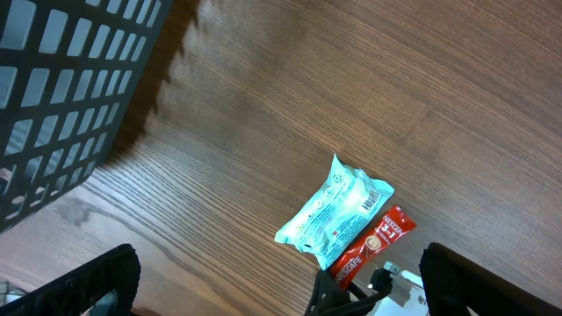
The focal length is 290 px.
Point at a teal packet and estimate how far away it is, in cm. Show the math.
Position in the image: (342, 206)
Edge pixels: (306, 251), (364, 172)
Size in the image = sqrt((364 - 306)^2 + (251 - 172)^2) = 98 px
Real size ≈ 11.8 cm
Depth = focal length * real size / size in the image = 290 * 11.8 / 98 = 34.9 cm
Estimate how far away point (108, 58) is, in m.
0.233
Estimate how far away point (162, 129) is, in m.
0.348
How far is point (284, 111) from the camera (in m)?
0.334
